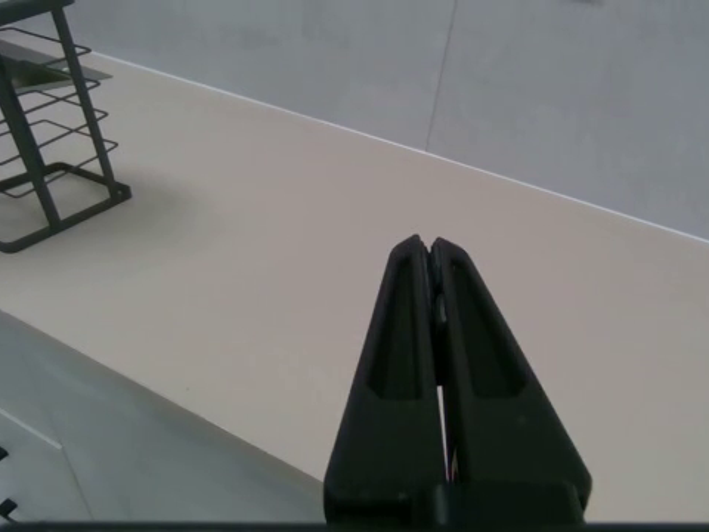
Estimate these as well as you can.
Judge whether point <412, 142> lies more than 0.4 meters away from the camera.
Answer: Yep
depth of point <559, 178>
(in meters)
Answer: ~0.707 meters
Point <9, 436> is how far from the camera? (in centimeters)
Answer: ~69.0 centimeters
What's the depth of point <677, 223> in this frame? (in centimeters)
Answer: ~65.0 centimeters
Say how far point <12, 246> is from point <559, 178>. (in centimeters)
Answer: ~68.4 centimeters
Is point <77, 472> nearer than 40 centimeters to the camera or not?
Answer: Nope
